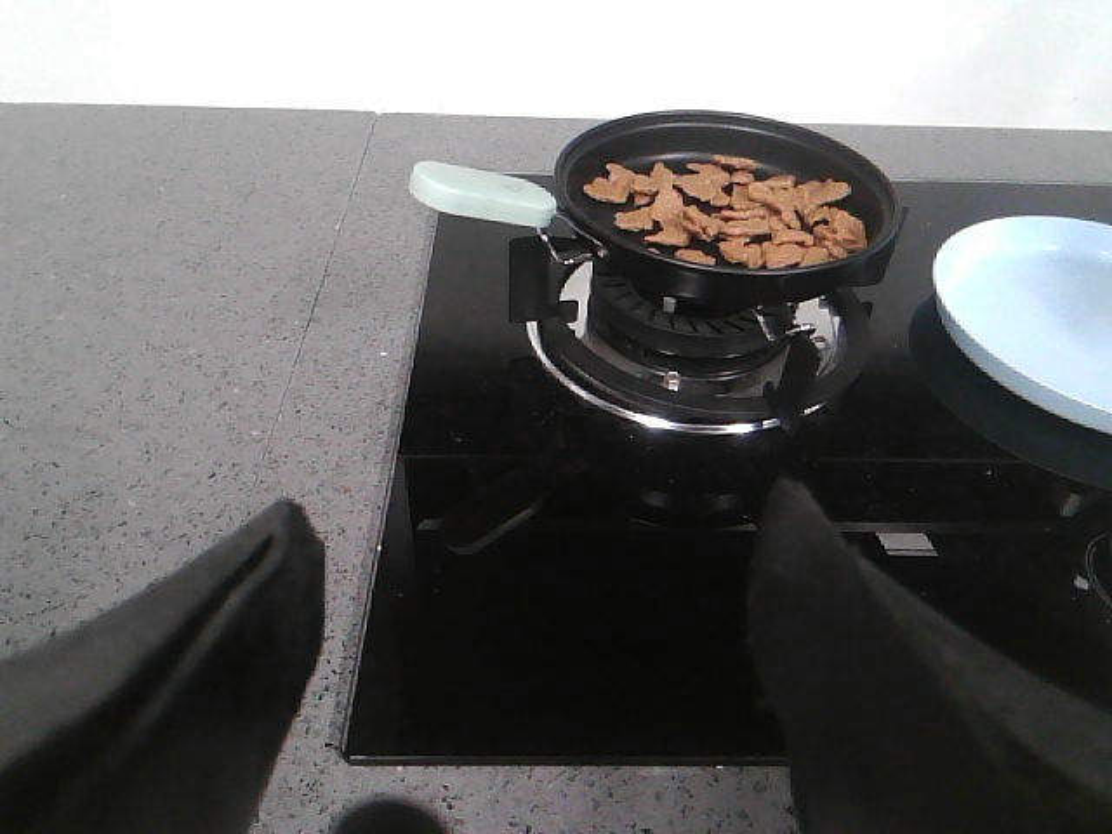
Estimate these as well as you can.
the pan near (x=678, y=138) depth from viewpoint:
47.6 cm
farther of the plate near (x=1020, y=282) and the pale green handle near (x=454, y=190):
the plate
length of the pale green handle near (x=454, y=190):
6.1 cm
